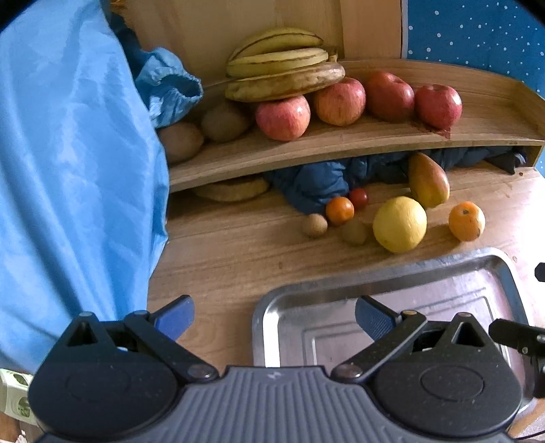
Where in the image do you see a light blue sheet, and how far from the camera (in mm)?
(68, 170), 178 mm

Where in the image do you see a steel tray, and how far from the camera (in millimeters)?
(306, 300), 241 millimeters

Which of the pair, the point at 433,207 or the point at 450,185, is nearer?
the point at 433,207

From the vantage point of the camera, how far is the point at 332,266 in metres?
0.264

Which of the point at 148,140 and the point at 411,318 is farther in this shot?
the point at 148,140

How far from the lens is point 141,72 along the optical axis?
0.210 m

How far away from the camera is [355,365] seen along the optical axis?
0.207 ft

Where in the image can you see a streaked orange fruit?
[467,220]

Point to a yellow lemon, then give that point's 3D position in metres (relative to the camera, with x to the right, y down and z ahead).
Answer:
[399,223], at (0.122, -0.012, 0.226)

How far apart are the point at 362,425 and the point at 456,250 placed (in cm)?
28.4

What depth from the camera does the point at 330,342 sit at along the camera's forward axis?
0.218 m

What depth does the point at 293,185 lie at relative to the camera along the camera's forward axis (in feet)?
0.990

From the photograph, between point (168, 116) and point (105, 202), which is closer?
point (105, 202)

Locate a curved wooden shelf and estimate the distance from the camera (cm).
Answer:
(340,143), 27.5 cm

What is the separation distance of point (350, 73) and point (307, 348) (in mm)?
338

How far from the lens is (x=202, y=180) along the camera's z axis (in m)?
0.285

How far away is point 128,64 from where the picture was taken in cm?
22.9

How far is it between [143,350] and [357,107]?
302 millimetres

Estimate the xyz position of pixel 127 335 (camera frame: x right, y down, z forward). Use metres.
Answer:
(-0.058, 0.039, 0.082)

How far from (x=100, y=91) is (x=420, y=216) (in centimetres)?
36.7

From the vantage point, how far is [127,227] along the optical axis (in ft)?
0.763

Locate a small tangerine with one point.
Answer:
(339, 210)

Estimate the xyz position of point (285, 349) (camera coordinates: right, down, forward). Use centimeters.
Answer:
(1.0, 10.7, 22.1)
